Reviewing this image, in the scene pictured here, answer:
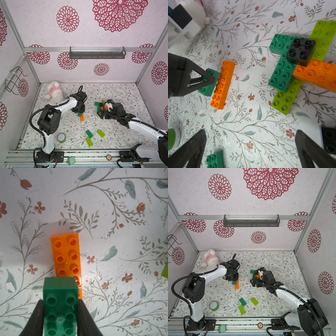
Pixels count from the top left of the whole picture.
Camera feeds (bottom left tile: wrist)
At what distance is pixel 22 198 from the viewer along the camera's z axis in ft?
0.301

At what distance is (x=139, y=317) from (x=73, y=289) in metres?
0.169

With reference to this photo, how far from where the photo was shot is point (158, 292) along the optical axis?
185 mm

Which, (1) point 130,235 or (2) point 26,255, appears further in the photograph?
(1) point 130,235

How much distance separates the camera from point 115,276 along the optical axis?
6.08 inches

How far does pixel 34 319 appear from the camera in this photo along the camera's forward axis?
0.203 ft

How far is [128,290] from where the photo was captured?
16.9 cm

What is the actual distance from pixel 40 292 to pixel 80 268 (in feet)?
0.235

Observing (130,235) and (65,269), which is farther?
(130,235)

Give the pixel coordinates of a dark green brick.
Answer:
(59, 291)

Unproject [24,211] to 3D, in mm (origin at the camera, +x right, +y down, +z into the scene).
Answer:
(-69, -44, 96)

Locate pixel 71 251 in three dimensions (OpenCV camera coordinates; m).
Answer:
(-0.015, -0.001, 0.105)

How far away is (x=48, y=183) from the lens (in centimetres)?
9.6

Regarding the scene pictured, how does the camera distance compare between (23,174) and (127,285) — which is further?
(127,285)

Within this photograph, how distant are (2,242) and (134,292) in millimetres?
205

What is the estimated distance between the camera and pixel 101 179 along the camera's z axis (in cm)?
11.2

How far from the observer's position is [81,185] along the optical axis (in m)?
0.107

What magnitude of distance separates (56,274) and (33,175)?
105 mm
